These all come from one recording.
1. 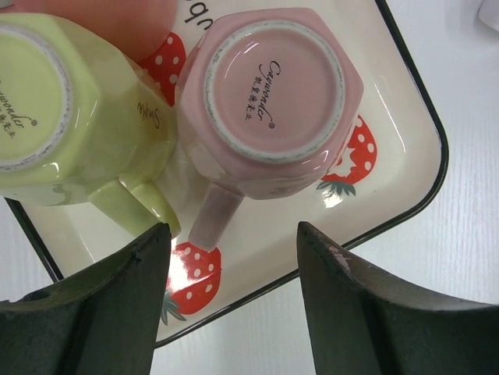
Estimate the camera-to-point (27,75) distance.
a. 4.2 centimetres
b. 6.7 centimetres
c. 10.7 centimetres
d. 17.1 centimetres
c. 10.7 centimetres
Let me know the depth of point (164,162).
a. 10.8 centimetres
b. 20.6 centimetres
b. 20.6 centimetres
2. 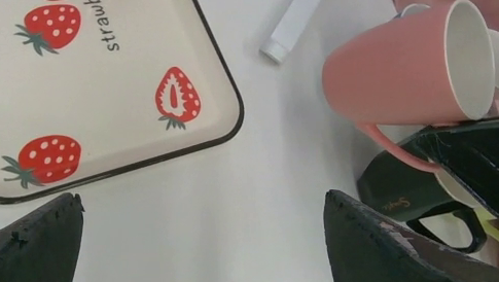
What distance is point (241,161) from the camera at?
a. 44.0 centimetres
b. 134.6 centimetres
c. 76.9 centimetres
a. 44.0 centimetres
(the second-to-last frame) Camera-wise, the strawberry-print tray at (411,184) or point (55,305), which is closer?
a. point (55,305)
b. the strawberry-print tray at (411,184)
a. point (55,305)
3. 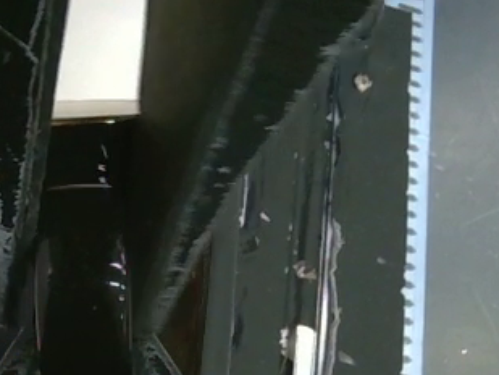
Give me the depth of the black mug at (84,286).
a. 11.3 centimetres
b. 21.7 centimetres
a. 11.3 centimetres
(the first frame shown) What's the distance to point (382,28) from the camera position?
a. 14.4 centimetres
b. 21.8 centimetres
b. 21.8 centimetres
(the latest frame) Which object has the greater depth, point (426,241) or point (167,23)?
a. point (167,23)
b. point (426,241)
b. point (426,241)
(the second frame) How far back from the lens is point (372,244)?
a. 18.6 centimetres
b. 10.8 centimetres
b. 10.8 centimetres
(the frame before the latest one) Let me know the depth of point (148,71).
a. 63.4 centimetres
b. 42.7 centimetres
b. 42.7 centimetres
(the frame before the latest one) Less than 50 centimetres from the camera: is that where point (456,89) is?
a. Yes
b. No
a. Yes
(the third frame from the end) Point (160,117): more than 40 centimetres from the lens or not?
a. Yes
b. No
b. No
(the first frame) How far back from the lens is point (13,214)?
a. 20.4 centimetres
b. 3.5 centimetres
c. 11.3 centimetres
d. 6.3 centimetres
a. 20.4 centimetres
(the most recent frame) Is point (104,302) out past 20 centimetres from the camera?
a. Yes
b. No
b. No
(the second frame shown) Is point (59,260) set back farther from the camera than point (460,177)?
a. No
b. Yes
a. No
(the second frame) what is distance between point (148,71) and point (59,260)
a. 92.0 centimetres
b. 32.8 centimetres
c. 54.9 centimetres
b. 32.8 centimetres
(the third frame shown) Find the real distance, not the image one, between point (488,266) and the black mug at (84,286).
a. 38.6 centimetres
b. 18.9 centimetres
a. 38.6 centimetres
